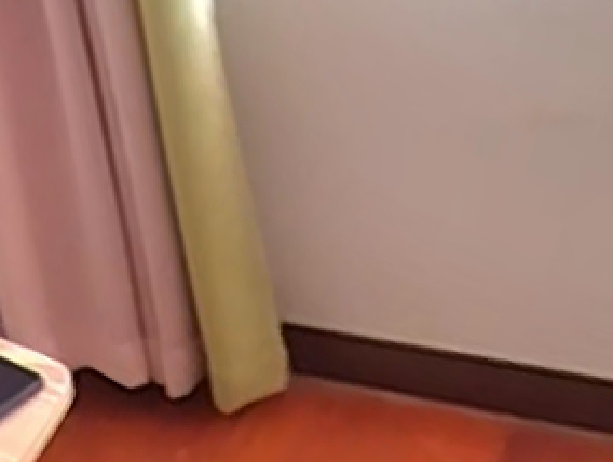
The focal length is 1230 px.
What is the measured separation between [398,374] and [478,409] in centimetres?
15.1

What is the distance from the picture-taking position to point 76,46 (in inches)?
66.83

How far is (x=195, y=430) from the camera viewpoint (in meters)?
2.129

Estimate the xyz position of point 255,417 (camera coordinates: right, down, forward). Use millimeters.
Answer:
(-90, 329, 2162)

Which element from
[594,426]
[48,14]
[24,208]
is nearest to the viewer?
[48,14]

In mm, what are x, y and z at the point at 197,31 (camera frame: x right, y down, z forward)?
(-147, -268, 1642)

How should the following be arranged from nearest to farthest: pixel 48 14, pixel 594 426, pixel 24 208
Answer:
pixel 48 14
pixel 24 208
pixel 594 426

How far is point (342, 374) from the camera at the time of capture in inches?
86.63

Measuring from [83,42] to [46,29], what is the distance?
0.056 m

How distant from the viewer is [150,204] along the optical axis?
1853 millimetres

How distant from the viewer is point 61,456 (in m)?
2.037

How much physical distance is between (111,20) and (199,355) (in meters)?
0.641

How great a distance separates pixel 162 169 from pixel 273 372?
44.5 centimetres

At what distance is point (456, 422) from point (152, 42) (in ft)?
2.924

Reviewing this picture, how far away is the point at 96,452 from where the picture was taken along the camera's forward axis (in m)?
2.086

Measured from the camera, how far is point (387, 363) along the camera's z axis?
2171 mm

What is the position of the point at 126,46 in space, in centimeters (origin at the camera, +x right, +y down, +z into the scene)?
(-24.7, -25.3, 167.2)

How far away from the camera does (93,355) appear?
2.081 metres

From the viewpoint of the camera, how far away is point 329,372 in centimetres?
224.3

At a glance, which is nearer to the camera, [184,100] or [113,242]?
[184,100]

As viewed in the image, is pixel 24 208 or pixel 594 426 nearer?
pixel 24 208

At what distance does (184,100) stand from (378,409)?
2.421ft

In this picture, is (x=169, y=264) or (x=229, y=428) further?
(x=229, y=428)
